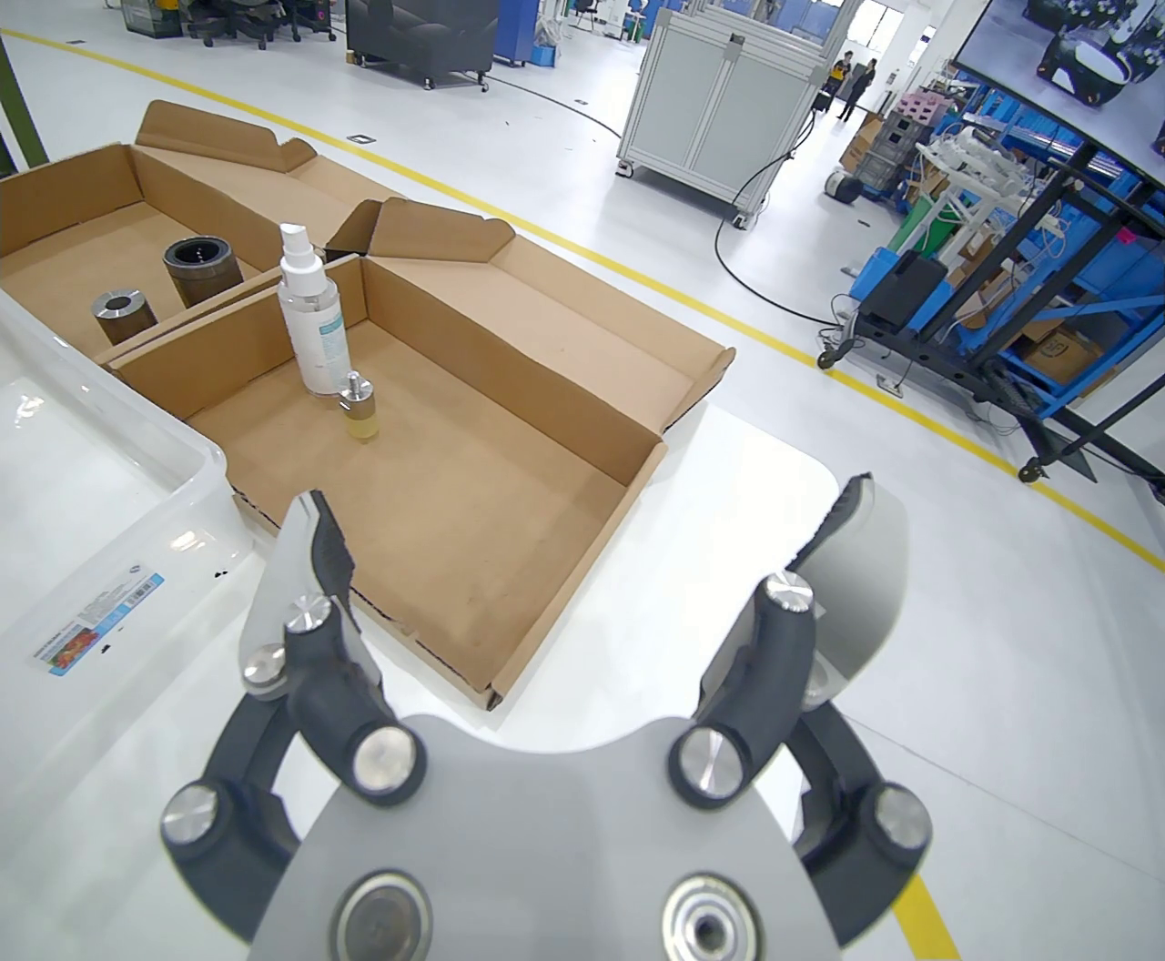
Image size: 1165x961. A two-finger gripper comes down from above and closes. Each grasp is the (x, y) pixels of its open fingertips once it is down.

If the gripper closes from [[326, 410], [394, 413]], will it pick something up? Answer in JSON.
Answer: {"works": true}

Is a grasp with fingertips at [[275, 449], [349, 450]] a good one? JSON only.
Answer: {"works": false, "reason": "misses"}

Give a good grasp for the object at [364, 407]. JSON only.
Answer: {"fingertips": [[329, 417], [390, 408]]}

